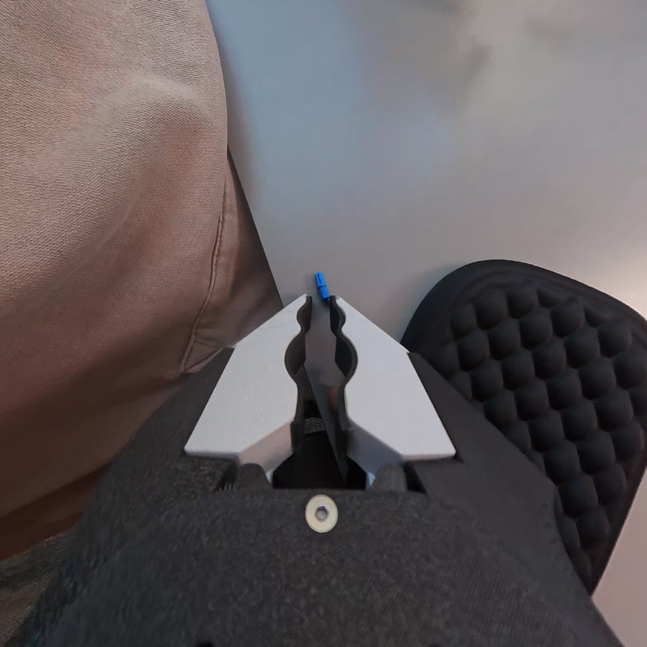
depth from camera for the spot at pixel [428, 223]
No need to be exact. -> 6 inches.
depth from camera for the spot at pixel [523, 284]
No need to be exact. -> 5 inches.
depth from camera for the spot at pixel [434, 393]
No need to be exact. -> 3 inches.
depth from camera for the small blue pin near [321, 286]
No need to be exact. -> 6 inches.
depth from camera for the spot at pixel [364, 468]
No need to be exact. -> 3 inches.
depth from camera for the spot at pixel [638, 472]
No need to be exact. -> 5 inches.
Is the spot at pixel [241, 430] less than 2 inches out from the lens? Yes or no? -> No.
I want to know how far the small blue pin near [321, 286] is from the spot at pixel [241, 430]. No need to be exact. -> 4 inches.
